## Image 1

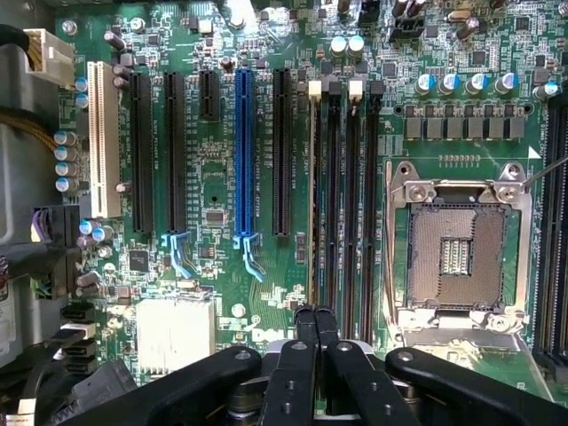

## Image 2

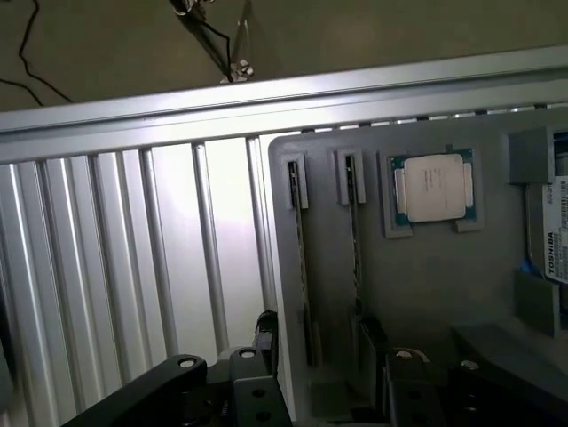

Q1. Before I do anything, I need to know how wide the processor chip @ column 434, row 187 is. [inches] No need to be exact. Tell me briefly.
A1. Approximately 2 inches.

